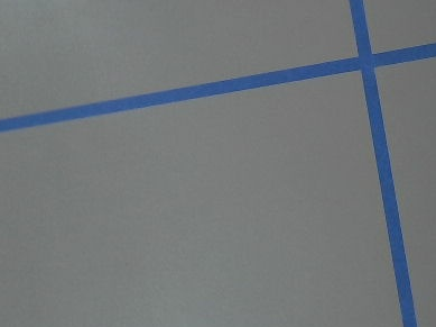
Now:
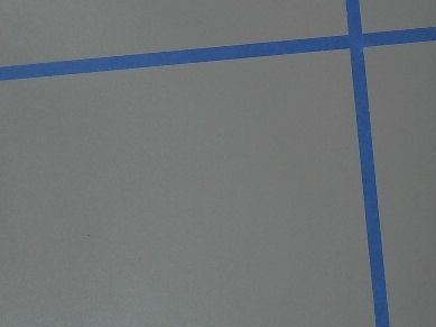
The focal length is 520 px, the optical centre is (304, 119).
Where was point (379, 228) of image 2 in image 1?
[402, 245]
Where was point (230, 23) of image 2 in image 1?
[243, 54]
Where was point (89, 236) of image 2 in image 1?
[127, 265]
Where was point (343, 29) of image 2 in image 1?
[353, 52]
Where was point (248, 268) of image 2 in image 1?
[277, 289]
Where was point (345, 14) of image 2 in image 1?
[354, 36]
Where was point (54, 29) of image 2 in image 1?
[81, 74]
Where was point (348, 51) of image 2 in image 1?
[359, 72]
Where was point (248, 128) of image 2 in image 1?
[267, 155]
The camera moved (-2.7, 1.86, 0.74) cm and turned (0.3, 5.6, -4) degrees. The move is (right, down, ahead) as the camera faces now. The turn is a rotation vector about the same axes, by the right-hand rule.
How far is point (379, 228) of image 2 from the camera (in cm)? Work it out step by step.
Same point in image 1: (402, 245)
Lens distortion: small
With the camera's turn undone = (402, 245) rotated by (-0.3, -5.6, 4) degrees = (341, 251)
Disparity in x = 341 - 379 = -38 px
Pixels from centre = 341 - 304 = 37 px
Depth = (focal length × move right - pixels from centre × move ahead) / disparity = (520 × (-2.7) - 37 × 0.74) / (-38) = (-1404 - 27.38) / (-38) = -1431.38 / (-38) = 37.7 cm
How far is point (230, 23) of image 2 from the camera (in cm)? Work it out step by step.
Same point in image 1: (243, 54)
Lens distortion: small
With the camera's turn undone = (243, 54) rotated by (-0.3, -5.6, 4) degrees = (196, 50)
Disparity in x = 196 - 230 = -34 px
Pixels from centre = 196 - 304 = -108 px
Depth = (focal length × move right - pixels from centre × move ahead) / disparity = (520 × (-2.7) - (-108) × 0.74) / (-34) = (-1404 - (-79.92)) / (-34) = -1324.08 / (-34) = 38.9 cm
